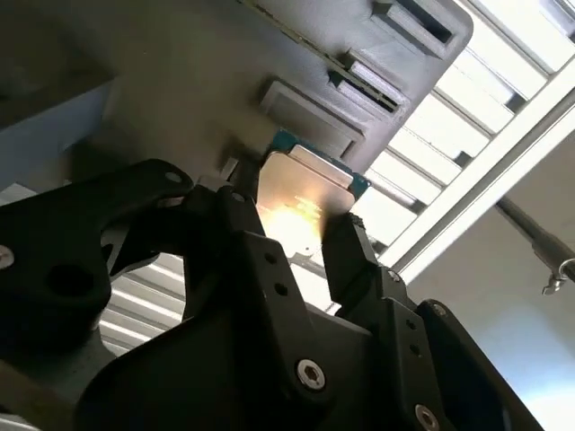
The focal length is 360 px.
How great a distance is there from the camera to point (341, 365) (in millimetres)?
76

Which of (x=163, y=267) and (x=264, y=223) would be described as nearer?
(x=264, y=223)

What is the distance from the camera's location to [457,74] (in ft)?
0.628

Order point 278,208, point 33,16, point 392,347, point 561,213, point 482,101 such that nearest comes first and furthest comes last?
point 392,347 → point 278,208 → point 33,16 → point 482,101 → point 561,213

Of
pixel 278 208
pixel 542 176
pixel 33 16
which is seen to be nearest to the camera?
pixel 278 208

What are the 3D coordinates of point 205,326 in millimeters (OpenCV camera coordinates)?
(-17, 23, 72)

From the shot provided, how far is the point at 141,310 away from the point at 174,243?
211mm

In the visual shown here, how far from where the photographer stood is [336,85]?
0.565 ft

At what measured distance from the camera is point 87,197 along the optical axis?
0.267ft

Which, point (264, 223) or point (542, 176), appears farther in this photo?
point (542, 176)

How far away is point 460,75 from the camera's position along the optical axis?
0.192m

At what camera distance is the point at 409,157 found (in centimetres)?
21.7

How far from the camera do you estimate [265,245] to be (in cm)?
8.9

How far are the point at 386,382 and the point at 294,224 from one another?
85mm

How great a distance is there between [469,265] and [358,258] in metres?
1.421

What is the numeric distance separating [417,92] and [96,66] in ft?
0.551

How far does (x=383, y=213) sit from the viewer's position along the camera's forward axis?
23.8cm

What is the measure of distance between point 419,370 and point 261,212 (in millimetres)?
88

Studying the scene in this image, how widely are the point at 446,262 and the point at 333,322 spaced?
141.8cm

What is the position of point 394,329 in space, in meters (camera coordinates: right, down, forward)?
(0.026, 0.028, 0.087)

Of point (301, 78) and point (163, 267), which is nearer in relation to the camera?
point (301, 78)

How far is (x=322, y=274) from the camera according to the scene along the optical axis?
267mm

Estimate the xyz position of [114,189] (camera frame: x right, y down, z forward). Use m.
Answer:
(-0.043, -0.006, 0.088)
